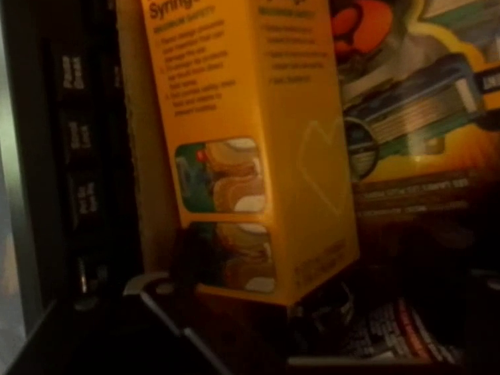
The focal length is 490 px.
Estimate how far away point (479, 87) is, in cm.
13.6
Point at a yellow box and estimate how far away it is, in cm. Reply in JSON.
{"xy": [236, 5], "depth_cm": 13.0}
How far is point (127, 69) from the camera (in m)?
0.15
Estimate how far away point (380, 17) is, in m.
0.15
